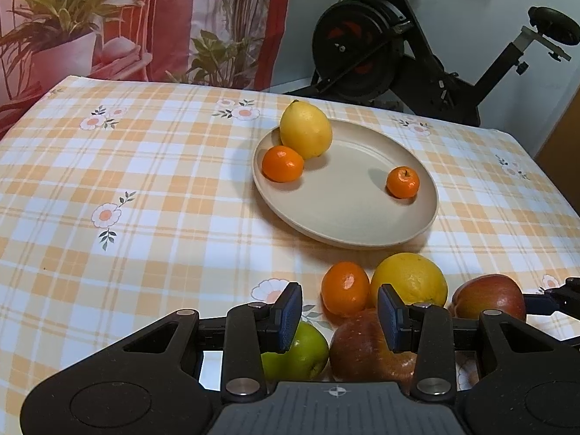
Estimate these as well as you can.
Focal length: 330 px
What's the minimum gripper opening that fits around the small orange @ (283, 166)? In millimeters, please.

40

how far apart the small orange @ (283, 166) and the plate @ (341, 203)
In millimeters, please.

68

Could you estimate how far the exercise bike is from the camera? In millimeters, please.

1222

